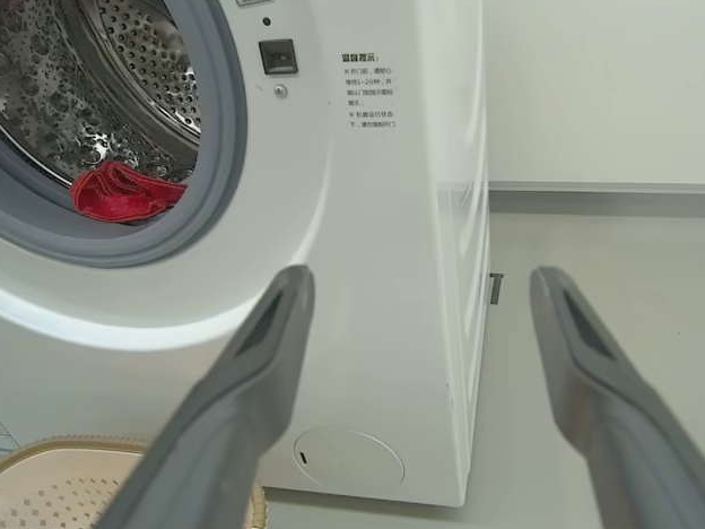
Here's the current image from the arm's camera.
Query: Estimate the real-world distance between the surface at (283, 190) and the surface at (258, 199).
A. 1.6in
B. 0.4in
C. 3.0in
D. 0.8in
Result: D
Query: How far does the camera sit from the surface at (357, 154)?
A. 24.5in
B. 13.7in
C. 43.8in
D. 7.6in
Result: B
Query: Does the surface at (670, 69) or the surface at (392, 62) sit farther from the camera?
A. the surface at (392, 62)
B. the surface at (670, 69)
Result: B
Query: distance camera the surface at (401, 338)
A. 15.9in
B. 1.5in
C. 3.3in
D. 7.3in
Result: A
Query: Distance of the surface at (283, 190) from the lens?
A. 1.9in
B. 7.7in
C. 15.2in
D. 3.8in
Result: C
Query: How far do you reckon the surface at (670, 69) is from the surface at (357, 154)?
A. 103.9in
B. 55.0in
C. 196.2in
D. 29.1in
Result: D
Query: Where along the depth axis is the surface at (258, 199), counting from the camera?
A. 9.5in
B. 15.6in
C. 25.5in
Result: B
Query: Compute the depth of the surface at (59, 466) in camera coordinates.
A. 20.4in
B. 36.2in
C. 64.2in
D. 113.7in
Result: A
